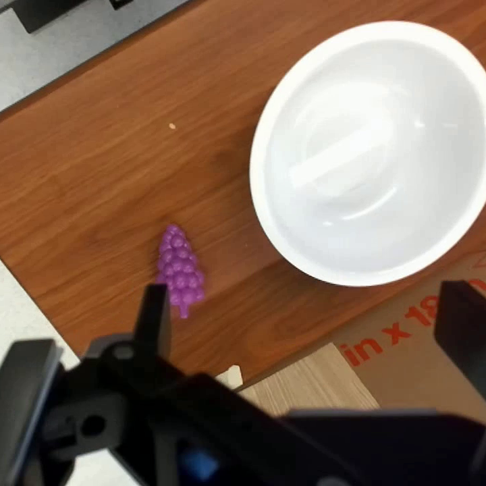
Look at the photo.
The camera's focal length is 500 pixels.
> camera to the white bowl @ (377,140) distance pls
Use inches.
The range from the camera to the white bowl @ (377,140) is 17.5 inches.
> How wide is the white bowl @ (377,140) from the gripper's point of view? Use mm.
The white bowl @ (377,140) is approximately 200 millimeters in width.
